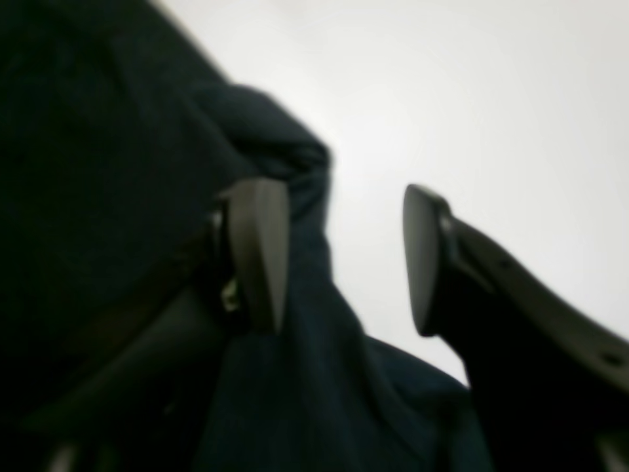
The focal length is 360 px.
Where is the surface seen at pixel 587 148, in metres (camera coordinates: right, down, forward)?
(0.162, -0.052, 0.200)

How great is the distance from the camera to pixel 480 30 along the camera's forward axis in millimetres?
215

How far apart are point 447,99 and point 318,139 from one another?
84 mm

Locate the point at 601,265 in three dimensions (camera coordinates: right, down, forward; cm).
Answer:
(15.7, 1.6, 18.4)

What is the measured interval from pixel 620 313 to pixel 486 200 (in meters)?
0.093

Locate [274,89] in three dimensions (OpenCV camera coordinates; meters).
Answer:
(-0.021, -0.080, 0.198)

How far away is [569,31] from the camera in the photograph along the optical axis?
0.721 ft

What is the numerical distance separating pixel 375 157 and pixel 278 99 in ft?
0.196

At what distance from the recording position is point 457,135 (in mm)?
197

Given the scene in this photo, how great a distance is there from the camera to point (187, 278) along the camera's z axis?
0.078m

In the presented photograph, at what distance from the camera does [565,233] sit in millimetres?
187

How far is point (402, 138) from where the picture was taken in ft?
0.641

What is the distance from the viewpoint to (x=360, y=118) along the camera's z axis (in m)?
0.197

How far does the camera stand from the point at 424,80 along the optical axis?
205mm

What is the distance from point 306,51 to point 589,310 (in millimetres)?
210

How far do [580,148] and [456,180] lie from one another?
83 millimetres

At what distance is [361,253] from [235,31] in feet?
0.470

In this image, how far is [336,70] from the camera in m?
0.203
